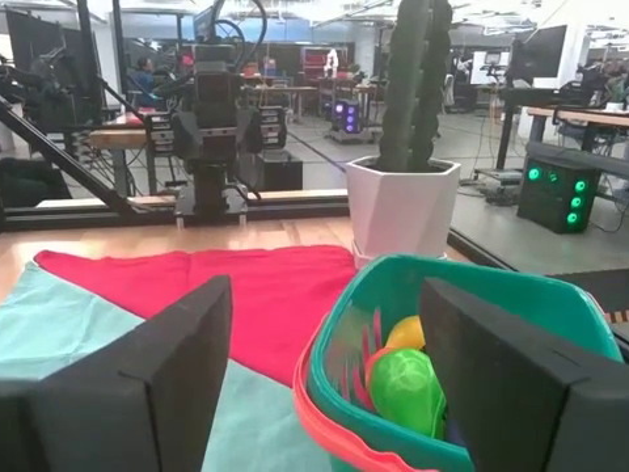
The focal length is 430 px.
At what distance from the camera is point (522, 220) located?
370.3 cm

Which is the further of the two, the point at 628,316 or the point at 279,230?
the point at 628,316

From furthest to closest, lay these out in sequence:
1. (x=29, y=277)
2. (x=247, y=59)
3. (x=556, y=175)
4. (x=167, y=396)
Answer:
(x=556, y=175), (x=247, y=59), (x=29, y=277), (x=167, y=396)

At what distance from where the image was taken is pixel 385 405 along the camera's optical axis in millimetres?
269

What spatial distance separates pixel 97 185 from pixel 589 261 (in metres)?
3.124

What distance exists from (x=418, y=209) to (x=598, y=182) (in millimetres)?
3467

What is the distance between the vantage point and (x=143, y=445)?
5.5cm

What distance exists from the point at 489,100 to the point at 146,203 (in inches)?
178.59

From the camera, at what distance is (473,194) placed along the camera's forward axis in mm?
4516

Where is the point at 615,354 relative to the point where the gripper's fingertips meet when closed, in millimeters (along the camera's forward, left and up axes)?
(129, -159, -46)

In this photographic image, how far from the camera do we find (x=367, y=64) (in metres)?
4.833

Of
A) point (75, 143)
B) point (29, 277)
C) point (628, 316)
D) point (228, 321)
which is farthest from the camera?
point (628, 316)

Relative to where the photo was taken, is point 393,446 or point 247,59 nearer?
point 393,446

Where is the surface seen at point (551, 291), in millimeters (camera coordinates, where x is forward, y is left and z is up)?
(346, -187, -44)

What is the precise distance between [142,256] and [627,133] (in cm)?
390.6

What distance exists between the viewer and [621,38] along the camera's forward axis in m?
3.682

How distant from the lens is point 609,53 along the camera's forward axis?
3721 mm

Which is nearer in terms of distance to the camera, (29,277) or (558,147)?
(29,277)

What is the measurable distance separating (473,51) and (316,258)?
179.23 inches

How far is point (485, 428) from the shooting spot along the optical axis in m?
0.082

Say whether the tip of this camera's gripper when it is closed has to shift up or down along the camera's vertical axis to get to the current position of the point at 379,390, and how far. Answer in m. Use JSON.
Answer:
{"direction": "down", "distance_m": 0.081}

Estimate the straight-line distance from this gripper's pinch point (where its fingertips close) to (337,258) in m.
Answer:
0.492

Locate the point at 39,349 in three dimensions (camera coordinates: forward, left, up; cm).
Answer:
(38.5, 26.0, -10.8)

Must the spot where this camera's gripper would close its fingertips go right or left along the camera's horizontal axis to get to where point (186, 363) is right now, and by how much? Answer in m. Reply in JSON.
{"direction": "left", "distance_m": 0.025}

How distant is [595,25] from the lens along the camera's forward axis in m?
3.773

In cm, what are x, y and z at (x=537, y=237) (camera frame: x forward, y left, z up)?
(333.1, -169.9, -1.5)

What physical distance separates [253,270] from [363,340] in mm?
245
